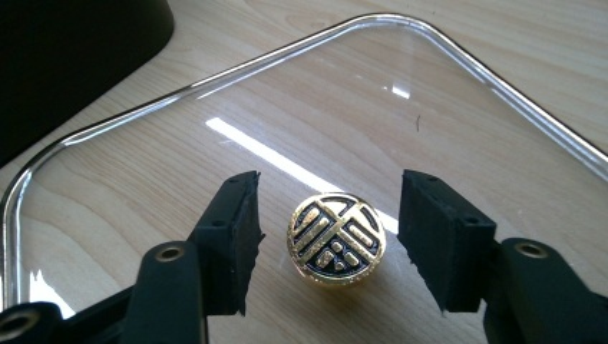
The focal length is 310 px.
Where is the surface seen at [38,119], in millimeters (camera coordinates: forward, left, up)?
(163, 140, 27)

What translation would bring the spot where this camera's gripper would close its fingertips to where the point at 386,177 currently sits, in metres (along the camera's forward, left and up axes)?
(0.033, -0.030, 0.004)

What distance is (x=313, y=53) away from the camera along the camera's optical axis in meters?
0.19

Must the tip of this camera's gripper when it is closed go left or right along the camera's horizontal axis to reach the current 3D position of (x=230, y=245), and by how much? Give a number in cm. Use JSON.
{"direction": "left", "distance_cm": 2.5}

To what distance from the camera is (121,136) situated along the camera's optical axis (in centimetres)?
16.7

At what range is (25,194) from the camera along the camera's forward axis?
15.2 cm

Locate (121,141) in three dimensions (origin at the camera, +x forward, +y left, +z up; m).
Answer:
(0.165, 0.097, 0.016)

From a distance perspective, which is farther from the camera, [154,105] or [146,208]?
[154,105]

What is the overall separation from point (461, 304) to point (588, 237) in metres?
0.10

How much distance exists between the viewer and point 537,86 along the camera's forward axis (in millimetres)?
169

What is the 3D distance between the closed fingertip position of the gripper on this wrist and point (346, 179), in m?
0.04

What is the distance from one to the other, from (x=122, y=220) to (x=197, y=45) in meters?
0.12

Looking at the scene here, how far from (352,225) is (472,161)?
80 millimetres

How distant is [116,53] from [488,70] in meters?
0.21

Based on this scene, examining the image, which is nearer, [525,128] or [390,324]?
[390,324]

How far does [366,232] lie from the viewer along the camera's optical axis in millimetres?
103

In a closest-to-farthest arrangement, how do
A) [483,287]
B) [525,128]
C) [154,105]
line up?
1. [483,287]
2. [525,128]
3. [154,105]

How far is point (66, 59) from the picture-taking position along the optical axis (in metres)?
0.16

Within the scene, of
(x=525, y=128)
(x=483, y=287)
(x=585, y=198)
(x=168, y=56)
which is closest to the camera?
(x=483, y=287)

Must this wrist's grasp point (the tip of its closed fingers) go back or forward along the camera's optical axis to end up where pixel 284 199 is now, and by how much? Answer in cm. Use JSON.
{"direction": "forward", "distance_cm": 3.0}

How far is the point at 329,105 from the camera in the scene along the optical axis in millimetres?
169

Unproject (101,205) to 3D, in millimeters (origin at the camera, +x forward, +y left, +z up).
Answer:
(146, 95, -16)

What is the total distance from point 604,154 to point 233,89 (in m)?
0.19

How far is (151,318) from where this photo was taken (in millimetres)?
49

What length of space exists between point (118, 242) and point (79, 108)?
0.09 meters

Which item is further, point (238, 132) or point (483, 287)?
point (238, 132)

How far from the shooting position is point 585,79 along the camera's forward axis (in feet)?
0.56
